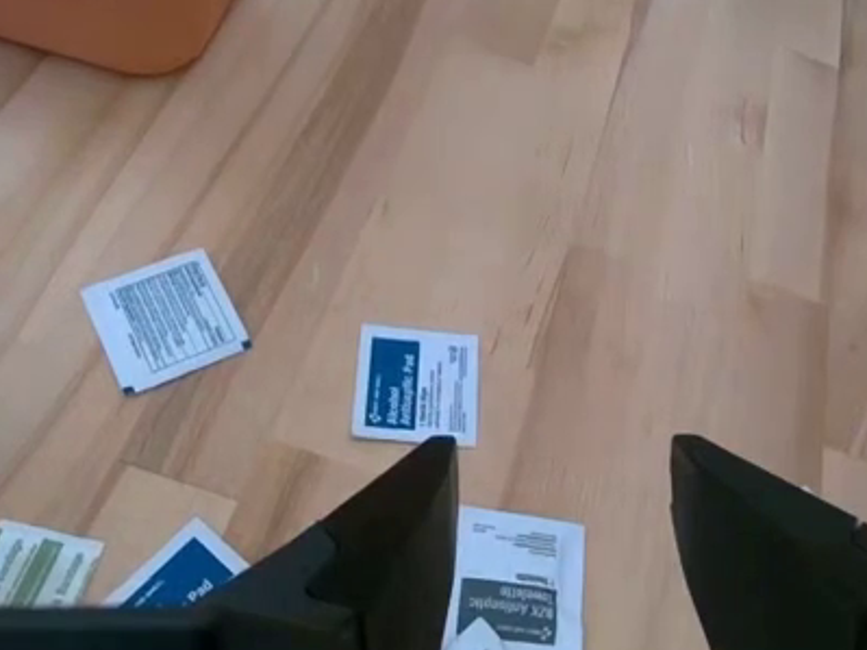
For the TCP to reach the orange bin at x=131, y=20, what translation is needed in the TCP frame in m? Roughly is fine.
0.17 meters to the left; 0.08 meters up; 0.22 meters forward.

For this image, determine the depth of the green strip at x=44, y=559. Measure in m. Roughly is fine.
Roughly 0.23 meters.

Calculate the tool-frame translation, excluding approach, that aligns the gripper with the green strip at x=44, y=559. Measure in m. Roughly is fine.
0.16 meters to the left; 0.09 meters down.

